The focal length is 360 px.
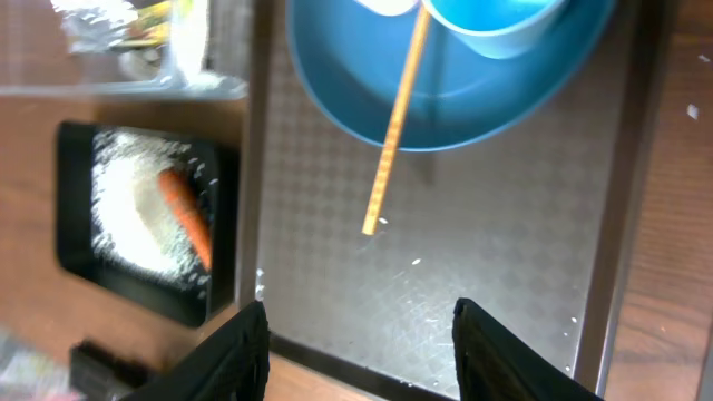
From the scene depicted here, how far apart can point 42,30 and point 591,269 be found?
60.4 cm

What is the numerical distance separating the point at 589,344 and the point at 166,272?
412mm

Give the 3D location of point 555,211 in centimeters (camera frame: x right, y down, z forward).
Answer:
(13.4, 0.8, 23.9)

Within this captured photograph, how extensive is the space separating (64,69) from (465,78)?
48.5 cm

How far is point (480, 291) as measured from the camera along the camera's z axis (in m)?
0.26

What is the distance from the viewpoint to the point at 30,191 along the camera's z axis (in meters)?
0.55

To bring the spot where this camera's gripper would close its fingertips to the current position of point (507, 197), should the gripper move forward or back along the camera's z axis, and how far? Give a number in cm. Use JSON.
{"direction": "forward", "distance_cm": 15.7}

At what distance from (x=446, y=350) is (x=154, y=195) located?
35.2cm

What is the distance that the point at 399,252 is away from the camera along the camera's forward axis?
0.29m

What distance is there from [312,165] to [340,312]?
0.430 ft

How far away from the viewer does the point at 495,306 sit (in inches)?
10.20

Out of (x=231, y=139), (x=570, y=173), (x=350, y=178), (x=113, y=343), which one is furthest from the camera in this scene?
(x=113, y=343)

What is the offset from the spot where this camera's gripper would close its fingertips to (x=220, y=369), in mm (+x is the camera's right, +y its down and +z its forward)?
(-23, -5, -31)

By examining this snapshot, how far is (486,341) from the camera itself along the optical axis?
2.79 inches

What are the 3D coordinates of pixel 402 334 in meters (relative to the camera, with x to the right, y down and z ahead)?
(0.040, 0.110, 0.292)

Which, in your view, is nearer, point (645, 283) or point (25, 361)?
point (645, 283)

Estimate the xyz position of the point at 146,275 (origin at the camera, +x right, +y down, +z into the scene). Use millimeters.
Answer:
(-248, 92, 431)

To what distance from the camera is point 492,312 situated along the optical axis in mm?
260

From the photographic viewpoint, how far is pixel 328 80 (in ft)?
0.89

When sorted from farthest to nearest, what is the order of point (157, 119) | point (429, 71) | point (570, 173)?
point (157, 119), point (429, 71), point (570, 173)

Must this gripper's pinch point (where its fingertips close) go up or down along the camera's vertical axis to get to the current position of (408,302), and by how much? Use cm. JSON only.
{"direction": "down", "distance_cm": 4.8}

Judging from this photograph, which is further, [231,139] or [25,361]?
[25,361]

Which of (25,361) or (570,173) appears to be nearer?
(570,173)

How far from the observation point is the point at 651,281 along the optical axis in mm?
220

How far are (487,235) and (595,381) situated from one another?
11.3 centimetres

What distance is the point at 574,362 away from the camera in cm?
23.9

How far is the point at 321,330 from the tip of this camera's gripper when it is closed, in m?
0.25
